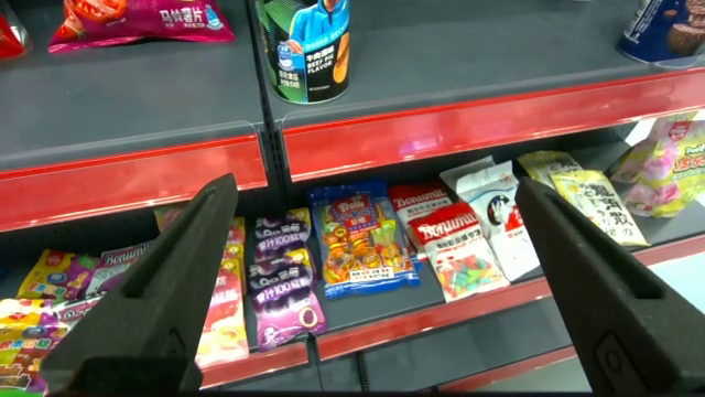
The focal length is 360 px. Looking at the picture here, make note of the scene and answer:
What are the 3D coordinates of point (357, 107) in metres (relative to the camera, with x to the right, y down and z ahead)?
(0.002, -0.075, 0.272)

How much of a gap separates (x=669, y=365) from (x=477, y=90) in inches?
10.14

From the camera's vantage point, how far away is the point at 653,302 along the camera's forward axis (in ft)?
0.259

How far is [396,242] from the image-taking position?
65.7 cm

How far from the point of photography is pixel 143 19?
330 millimetres

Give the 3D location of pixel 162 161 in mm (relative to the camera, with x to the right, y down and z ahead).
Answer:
(-133, -31, 248)

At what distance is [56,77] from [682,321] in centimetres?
43.1

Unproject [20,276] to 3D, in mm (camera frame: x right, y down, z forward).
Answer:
(-590, 122, 629)

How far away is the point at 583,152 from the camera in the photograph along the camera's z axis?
0.879 meters

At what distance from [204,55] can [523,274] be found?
60.8 centimetres

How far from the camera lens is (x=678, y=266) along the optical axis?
1.236m

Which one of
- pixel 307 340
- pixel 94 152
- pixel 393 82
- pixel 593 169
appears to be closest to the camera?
pixel 94 152

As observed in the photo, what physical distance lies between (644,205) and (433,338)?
576 mm

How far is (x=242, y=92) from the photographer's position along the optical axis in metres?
0.291

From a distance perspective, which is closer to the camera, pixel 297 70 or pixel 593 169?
pixel 297 70

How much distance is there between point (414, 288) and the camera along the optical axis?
2.054 feet

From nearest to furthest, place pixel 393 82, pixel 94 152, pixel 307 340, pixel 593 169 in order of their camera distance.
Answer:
pixel 94 152
pixel 393 82
pixel 307 340
pixel 593 169

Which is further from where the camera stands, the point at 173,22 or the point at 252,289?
the point at 252,289

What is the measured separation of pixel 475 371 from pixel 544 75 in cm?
84.1

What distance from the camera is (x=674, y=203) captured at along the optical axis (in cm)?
73.3

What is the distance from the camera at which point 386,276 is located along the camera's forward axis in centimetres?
61.0

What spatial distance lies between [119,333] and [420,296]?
58.7 centimetres

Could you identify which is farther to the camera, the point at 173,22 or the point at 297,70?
the point at 173,22
